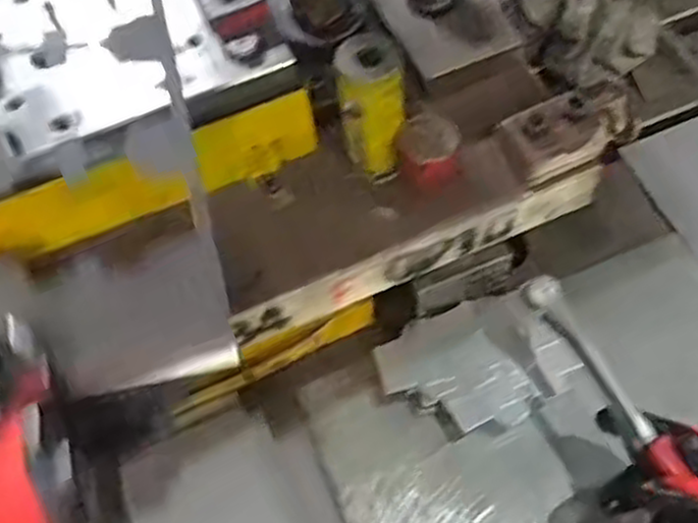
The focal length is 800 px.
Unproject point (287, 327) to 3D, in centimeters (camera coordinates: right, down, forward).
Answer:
(-4.1, 4.5, 54.4)

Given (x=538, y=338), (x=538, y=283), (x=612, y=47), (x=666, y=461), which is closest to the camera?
(x=666, y=461)

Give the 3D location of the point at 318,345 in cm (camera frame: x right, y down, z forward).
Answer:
(-2.2, 6.3, 59.6)

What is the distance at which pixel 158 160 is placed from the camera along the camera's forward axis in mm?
417

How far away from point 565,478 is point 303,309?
0.744 ft

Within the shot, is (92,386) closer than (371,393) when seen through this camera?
Yes

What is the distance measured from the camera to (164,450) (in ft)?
1.86

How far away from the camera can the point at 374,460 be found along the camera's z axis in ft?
1.94

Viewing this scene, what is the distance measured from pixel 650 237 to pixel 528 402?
7.65 inches

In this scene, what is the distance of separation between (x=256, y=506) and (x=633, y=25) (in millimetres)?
545

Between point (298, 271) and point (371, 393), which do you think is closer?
point (298, 271)

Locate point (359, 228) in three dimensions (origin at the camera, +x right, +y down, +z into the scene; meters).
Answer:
(0.007, -0.022, 0.541)

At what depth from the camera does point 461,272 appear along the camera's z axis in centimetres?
58.5

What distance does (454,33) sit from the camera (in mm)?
589

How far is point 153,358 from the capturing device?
384 millimetres

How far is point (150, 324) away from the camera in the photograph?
0.39m

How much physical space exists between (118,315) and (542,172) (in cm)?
28.6

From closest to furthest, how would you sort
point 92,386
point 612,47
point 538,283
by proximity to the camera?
point 92,386 → point 538,283 → point 612,47

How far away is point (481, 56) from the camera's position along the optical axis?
591 millimetres

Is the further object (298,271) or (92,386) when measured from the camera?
(298,271)

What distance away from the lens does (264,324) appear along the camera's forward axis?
1.741 ft

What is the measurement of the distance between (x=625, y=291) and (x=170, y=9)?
0.40 meters

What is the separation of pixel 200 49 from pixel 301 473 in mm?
305
